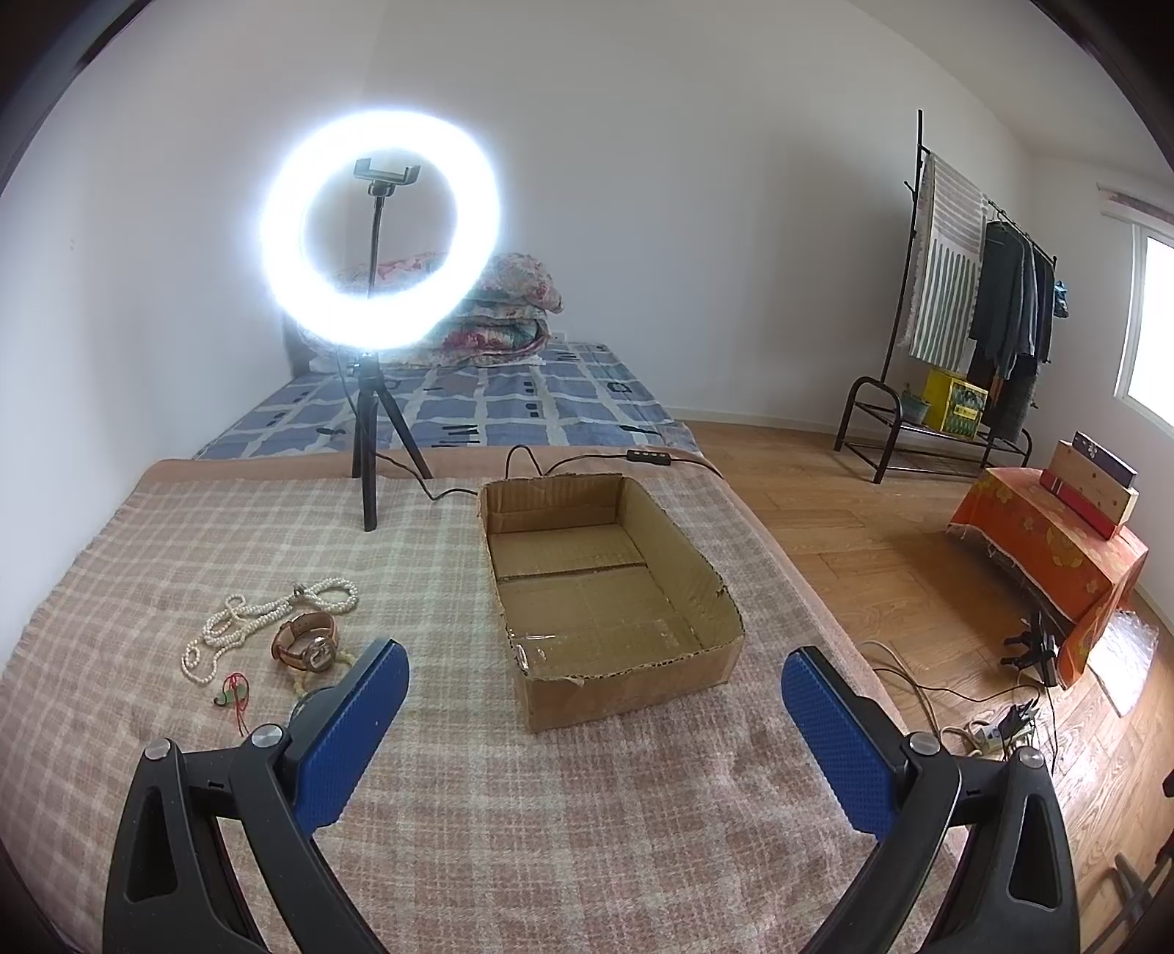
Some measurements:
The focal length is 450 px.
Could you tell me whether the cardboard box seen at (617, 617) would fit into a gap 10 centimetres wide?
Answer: No.
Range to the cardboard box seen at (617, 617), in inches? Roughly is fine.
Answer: I'd say 15 inches.
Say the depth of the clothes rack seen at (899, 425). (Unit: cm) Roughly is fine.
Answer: That's 146 centimetres.
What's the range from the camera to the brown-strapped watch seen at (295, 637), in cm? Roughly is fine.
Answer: The brown-strapped watch seen at (295, 637) sits about 32 centimetres away.
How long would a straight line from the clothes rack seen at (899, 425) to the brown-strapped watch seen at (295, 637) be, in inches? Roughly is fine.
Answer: About 75 inches, straight-line.
